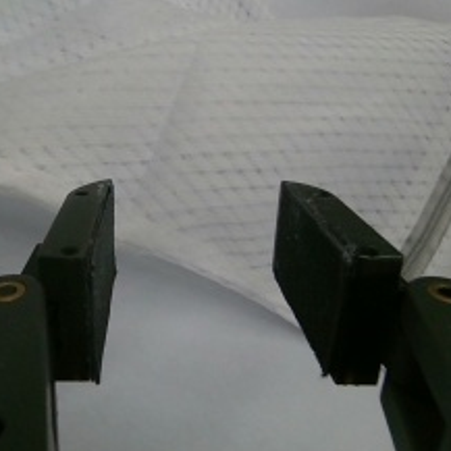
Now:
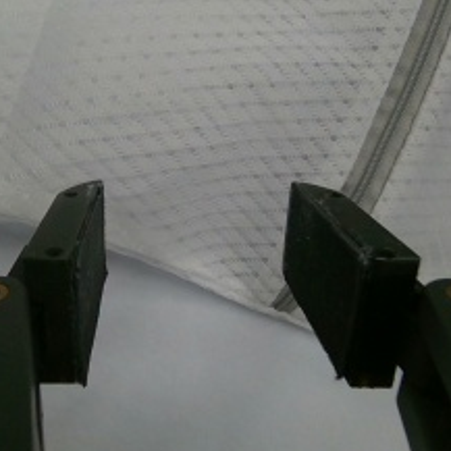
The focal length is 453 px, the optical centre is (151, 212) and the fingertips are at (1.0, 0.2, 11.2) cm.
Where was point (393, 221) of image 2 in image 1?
[448, 270]
